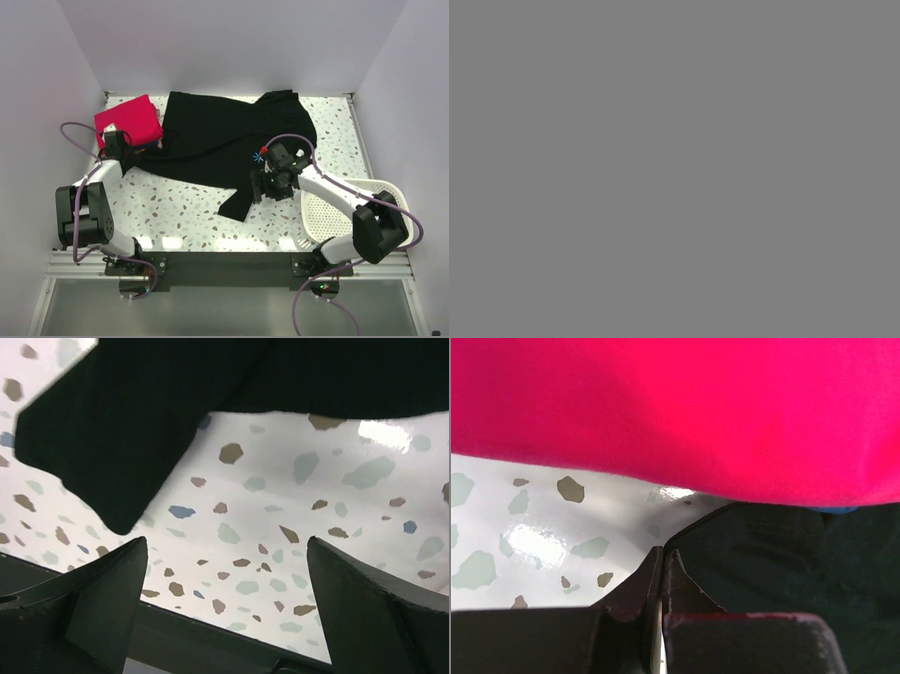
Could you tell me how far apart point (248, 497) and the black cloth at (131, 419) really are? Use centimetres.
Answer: 8.6 centimetres
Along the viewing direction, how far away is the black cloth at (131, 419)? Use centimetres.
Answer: 18.0 centimetres
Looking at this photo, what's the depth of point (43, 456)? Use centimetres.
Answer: 21.4 centimetres
